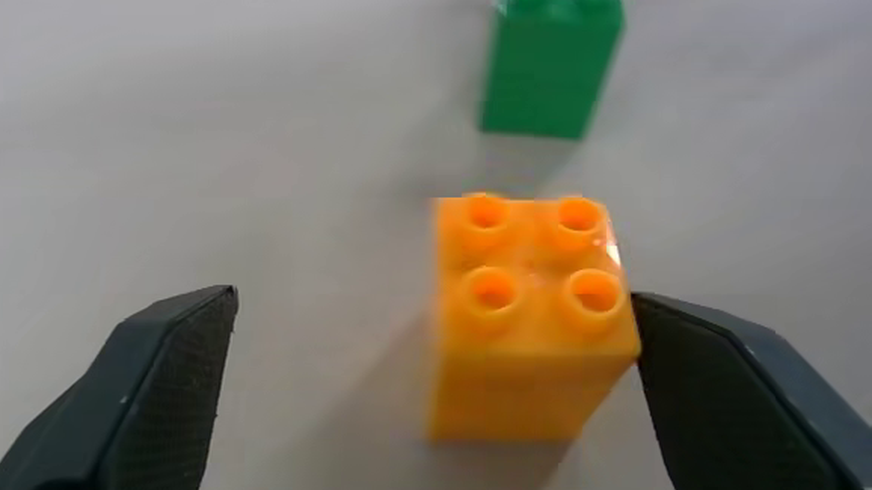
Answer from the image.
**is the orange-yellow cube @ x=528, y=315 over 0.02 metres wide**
yep

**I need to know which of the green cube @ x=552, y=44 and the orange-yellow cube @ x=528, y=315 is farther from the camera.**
the green cube

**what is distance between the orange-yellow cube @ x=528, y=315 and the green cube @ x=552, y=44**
0.095 metres

